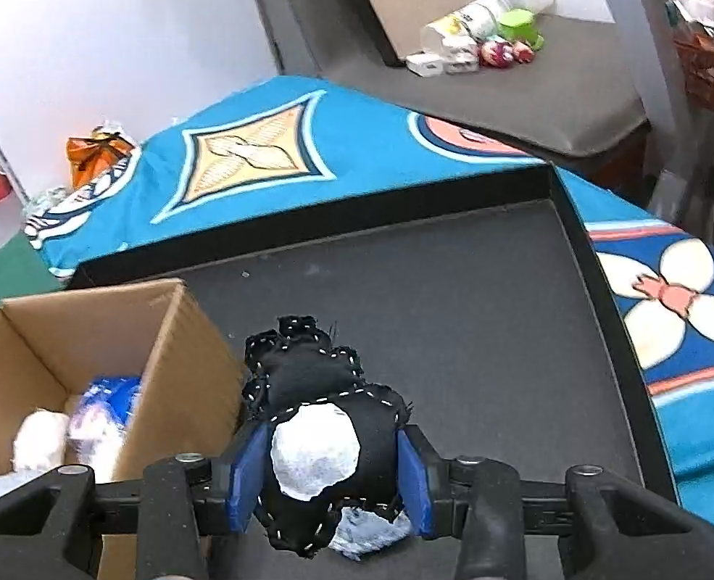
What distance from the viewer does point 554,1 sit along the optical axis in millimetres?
800

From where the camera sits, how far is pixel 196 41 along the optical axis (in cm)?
145.9

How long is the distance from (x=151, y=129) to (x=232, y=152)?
1.085m

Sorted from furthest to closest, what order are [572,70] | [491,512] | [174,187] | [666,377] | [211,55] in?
[211,55] > [572,70] > [174,187] > [666,377] > [491,512]

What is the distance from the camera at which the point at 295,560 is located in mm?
244

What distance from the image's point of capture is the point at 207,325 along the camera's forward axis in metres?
0.273

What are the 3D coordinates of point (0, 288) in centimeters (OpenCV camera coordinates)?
(-39.0, -0.4, 50.2)

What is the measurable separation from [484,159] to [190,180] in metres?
0.305

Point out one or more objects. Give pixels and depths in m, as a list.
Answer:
- black tray (461, 334): 0.322 m

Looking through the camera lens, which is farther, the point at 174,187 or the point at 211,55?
the point at 211,55

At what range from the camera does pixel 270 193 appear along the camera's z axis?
0.491 metres

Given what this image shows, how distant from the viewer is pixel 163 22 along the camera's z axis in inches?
53.66

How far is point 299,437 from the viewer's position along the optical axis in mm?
127

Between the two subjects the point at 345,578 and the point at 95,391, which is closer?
the point at 345,578

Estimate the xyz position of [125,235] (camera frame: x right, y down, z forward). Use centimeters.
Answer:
(-23.1, -5.6, 50.4)

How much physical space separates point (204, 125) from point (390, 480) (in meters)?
0.603

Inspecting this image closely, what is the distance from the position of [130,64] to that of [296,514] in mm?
1552

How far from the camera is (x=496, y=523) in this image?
7.3cm
